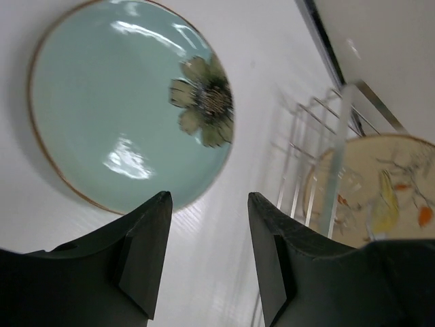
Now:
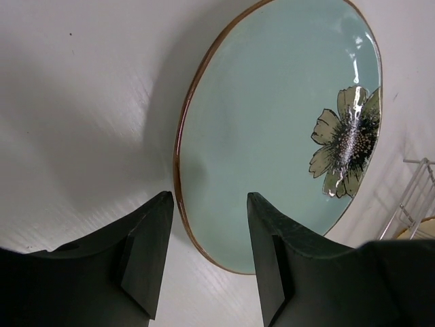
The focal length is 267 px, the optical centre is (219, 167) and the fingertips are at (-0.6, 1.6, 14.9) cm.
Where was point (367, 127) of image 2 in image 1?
[220, 86]
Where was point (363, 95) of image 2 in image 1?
[203, 63]
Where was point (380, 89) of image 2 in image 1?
[215, 55]
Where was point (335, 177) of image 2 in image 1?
[210, 131]
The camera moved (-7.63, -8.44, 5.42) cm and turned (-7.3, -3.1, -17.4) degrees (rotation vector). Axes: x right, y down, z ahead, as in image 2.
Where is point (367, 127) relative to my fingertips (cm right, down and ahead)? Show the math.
In image 1: (220, 86)
Lens distortion: small
Corrected for the turn = (220, 86) rotated by (7.3, 3.1, 17.4) degrees = (265, 54)
Parallax in x = 265 − 367 = -102 px
Pixels from centre = 265 − 219 = 46 px
Depth = (focal length × move right − pixels from centre × move ahead) ÷ parallax = (267 × (-7.63) − 46 × 5.42) ÷ (-102) = (-2037.21 − 249.32) ÷ (-102) = -2286.53 ÷ (-102) = 22.4 cm
Right of the camera = (x − centre x) × depth ÷ focal length = (367 − 219) × 22.4 ÷ 267 = 12.4 cm
Down from the camera = (y − centre y) × depth ÷ focal length = (127 − 167) × 22.4 ÷ 267 = -3.4 cm
Offset = (right, down, depth) − fingertips = (12.4, -3.4, 22.4) − (-0.6, 1.6, 14.9) = (13.0, -5.0, 7.5) cm
Would closing now pinch that exact spot? no
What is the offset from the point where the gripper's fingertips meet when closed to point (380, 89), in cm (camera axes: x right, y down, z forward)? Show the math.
In image 1: (215, 55)
Lens distortion: small
Corrected for the turn = (215, 55) rotated by (7.3, 3.1, 17.4) degrees = (271, 19)
Parallax in x = 271 − 380 = -109 px
Pixels from centre = 271 − 219 = 52 px
Depth = (focal length × move right − pixels from centre × move ahead) ÷ parallax = (267 × (-7.63) − 52 × 5.42) ÷ (-109) = (-2037.21 − 281.84) ÷ (-109) = -2319.05 ÷ (-109) = 21.3 cm
Right of the camera ≈ 13.1 cm
Down from the camera ≈ -6.3 cm
Offset = (right, down, depth) − fingertips = (13.1, -6.3, 21.3) − (-0.6, 1.6, 14.9) = (13.7, -7.9, 6.4) cm
Would closing now pinch that exact spot? no
